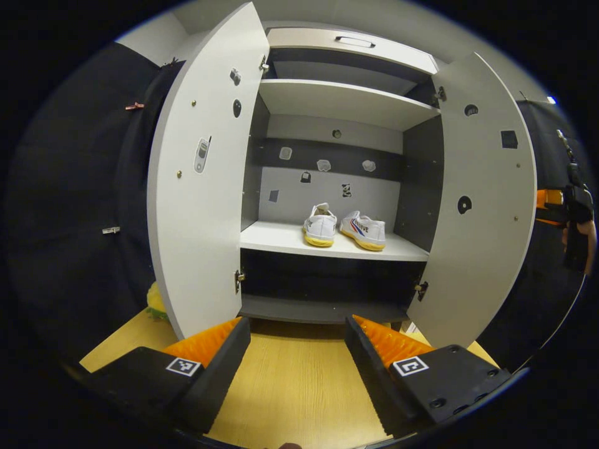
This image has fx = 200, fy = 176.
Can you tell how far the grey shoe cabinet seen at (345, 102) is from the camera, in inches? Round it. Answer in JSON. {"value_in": 19}
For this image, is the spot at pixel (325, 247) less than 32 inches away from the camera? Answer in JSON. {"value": true}
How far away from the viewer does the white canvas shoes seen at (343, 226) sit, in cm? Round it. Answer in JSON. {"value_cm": 58}
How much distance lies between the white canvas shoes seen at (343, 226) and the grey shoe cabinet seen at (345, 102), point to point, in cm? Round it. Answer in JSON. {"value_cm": 43}
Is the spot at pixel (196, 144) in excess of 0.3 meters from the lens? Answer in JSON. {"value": false}
